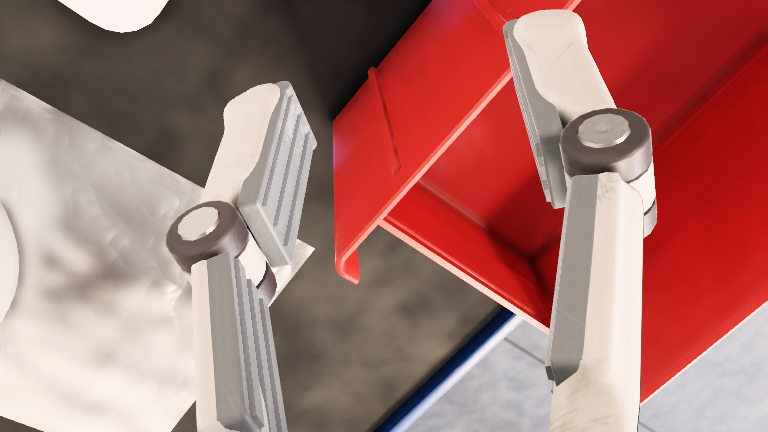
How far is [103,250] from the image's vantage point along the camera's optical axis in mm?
387

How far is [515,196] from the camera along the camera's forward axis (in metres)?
0.391

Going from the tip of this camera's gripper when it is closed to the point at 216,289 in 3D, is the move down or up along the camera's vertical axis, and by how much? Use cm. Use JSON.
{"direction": "down", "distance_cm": 2.5}

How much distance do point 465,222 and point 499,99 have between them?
0.068 m

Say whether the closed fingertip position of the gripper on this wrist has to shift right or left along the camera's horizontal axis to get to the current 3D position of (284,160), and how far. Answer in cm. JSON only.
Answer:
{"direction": "left", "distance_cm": 2.1}

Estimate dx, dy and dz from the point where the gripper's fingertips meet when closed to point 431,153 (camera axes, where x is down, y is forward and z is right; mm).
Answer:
(-5, 110, 12)

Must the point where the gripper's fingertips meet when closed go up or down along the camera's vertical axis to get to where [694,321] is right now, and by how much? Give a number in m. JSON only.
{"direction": "down", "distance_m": 0.059}

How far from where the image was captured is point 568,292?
0.082m

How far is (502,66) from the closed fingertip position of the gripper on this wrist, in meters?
0.112

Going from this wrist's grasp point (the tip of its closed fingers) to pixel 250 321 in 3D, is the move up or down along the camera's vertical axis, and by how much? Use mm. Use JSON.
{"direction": "down", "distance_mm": 29}

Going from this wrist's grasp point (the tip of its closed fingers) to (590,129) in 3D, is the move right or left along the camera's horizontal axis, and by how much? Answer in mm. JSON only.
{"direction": "right", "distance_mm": 24}

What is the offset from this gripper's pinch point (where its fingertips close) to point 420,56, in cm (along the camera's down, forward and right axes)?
(-5.1, 17.4, 1.1)

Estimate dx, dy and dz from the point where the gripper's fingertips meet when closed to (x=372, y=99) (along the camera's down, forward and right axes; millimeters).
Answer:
(-36, 196, -9)

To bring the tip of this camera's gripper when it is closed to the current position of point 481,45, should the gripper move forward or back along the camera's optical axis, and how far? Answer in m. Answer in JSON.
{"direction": "forward", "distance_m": 0.126}

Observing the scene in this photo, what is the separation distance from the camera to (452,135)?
0.771 feet

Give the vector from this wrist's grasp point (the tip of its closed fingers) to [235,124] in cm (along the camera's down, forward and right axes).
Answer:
(-0.1, 0.3, -3.0)

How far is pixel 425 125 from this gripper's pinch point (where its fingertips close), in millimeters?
129

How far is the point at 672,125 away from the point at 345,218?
200mm

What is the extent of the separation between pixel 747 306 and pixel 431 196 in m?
0.157

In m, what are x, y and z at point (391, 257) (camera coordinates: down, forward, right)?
(0.023, 0.408, 0.004)
